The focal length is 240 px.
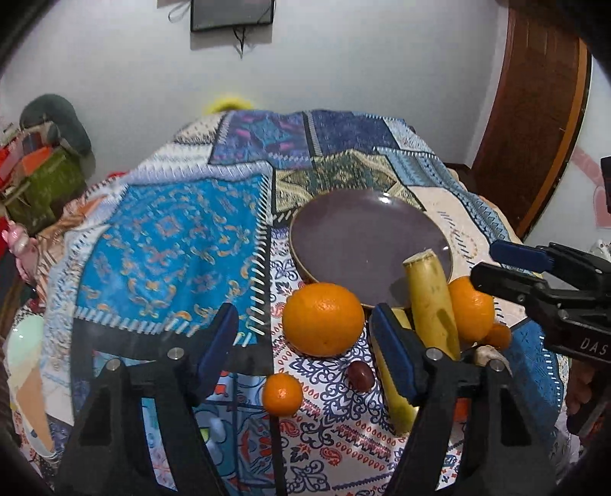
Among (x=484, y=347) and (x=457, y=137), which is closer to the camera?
(x=484, y=347)

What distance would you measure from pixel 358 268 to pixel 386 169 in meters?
0.265

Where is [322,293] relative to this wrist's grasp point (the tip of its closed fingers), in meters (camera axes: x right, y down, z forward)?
(0.011, 0.000, 0.037)

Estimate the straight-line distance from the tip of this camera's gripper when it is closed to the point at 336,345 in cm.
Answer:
5.6

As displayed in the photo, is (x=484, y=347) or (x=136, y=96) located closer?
(x=484, y=347)

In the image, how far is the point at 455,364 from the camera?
0.063 meters

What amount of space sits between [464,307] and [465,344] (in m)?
0.043

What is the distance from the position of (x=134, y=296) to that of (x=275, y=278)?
0.485ft

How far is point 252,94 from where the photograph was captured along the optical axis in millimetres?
1042

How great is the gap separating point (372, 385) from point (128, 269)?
0.255 metres

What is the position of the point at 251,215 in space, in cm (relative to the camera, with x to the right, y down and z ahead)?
(-7.1, -3.9, 29.3)

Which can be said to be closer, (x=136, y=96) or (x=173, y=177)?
(x=173, y=177)

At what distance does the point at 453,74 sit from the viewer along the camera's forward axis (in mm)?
1129

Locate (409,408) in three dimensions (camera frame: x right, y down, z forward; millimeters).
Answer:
(76, 119, 130)

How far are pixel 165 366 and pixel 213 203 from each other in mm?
279

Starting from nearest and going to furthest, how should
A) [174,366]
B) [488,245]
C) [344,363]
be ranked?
[174,366] → [344,363] → [488,245]

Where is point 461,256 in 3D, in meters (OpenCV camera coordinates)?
(0.215, 0.015, 0.276)

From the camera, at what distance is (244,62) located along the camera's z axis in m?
0.896

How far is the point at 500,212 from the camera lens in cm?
36.4

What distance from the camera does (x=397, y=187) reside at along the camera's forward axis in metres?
0.391

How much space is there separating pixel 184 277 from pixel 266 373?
0.394ft

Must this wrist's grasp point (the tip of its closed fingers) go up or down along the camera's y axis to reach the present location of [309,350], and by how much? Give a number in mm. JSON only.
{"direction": "down", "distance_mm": 44}

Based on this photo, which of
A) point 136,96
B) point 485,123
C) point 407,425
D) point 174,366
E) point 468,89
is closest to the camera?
point 174,366

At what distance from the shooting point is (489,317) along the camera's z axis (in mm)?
159

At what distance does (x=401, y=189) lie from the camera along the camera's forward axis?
0.382m

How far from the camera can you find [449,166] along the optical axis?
180.8 centimetres

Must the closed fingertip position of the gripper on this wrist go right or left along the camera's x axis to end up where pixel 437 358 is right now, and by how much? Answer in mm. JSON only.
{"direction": "right", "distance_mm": 46}
